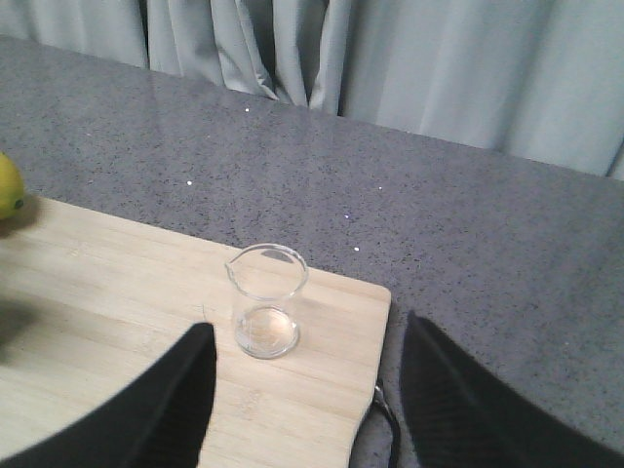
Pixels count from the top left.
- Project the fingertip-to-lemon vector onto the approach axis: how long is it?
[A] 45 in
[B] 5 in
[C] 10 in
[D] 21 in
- [C] 10 in
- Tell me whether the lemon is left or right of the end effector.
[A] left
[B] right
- [A] left
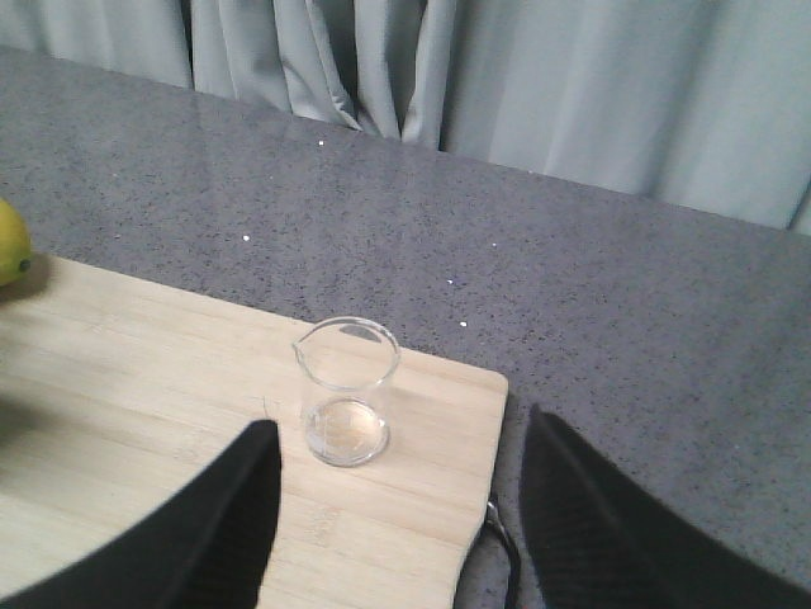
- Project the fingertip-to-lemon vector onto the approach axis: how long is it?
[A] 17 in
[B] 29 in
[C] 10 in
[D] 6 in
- [C] 10 in
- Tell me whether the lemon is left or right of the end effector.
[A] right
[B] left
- [B] left
